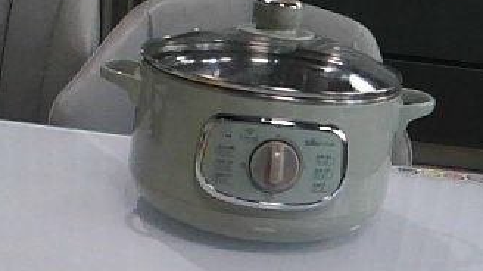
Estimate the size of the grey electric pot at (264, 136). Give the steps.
True size ≈ 23.4 cm
Opposite edges: (133, 134), (398, 134)
Size in the image = 398 - 133 = 265 px
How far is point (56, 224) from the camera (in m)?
0.631
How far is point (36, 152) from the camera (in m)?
0.795
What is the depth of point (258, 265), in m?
0.602
